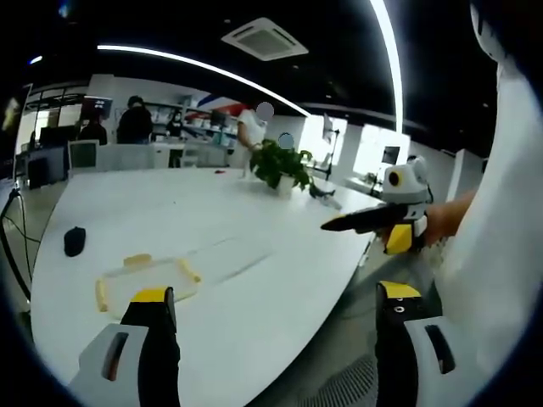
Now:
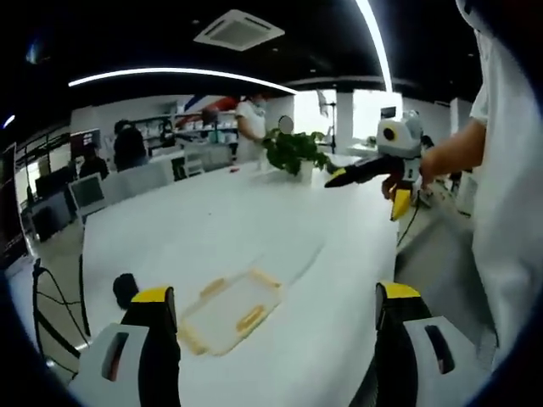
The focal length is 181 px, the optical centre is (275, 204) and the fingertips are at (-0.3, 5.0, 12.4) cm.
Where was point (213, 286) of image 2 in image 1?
[137, 258]
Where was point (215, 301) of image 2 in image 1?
[136, 274]
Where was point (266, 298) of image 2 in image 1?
[182, 286]
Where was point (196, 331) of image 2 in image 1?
[107, 291]
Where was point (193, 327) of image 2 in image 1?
[106, 288]
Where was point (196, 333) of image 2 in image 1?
[107, 293]
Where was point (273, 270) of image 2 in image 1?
[201, 265]
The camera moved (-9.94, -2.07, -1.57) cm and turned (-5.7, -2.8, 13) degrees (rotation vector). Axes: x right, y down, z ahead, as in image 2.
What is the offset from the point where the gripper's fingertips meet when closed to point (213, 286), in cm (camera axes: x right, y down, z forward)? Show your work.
In image 1: (137, 258)
Lens distortion: too large to triangulate
Depth by eye ≈ 28.4 cm
Right of the camera ≈ -11.2 cm
Down from the camera ≈ 14.6 cm
From the fingertips = (right, down, depth) − fingertips = (-11.2, 14.6, 28.4) − (-0.3, 5.0, 12.4) = (-10.9, 9.6, 16.0) cm
Between the fingers? no
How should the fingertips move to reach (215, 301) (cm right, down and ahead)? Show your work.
In image 1: (136, 274)
Lens distortion: too large to triangulate
Depth by eye ≈ 28.2 cm
Right of the camera ≈ -11.1 cm
Down from the camera ≈ 17.8 cm
From the fingertips = (right, down, depth) − fingertips = (-11.1, 17.8, 28.2) − (-0.3, 5.0, 12.4) = (-10.8, 12.8, 15.8) cm
Between the fingers? no
